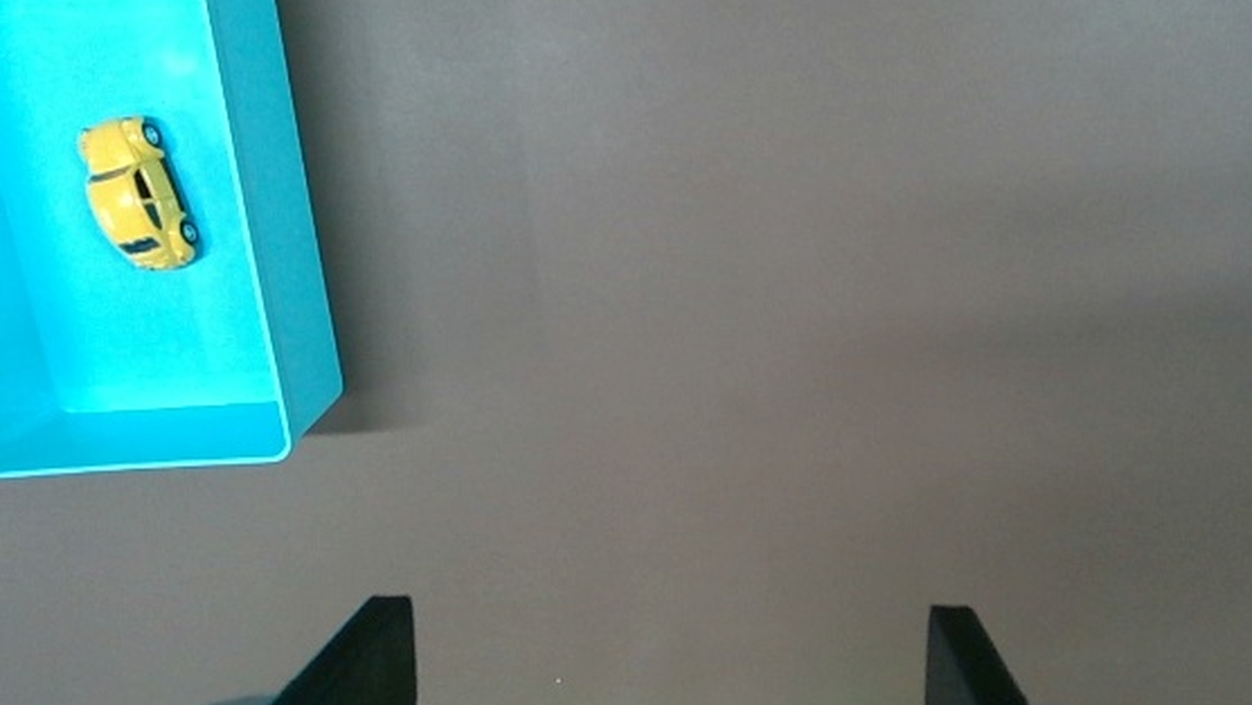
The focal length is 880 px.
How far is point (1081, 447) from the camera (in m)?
0.653
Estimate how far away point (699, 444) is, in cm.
65.6
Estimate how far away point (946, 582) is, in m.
0.680
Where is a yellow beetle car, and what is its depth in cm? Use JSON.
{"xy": [131, 192], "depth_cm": 58.0}
